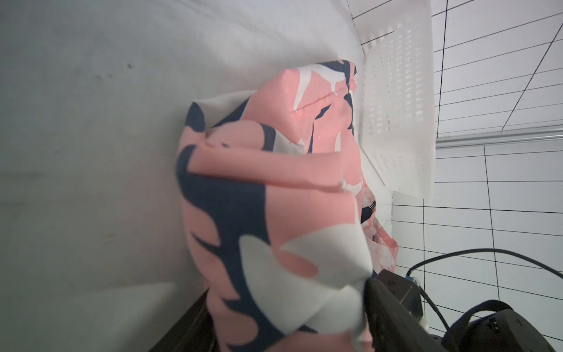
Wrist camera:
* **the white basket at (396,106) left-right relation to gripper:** Right.
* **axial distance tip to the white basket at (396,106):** 24.6 cm.
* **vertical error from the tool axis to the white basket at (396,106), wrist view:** Up 4.1 cm.
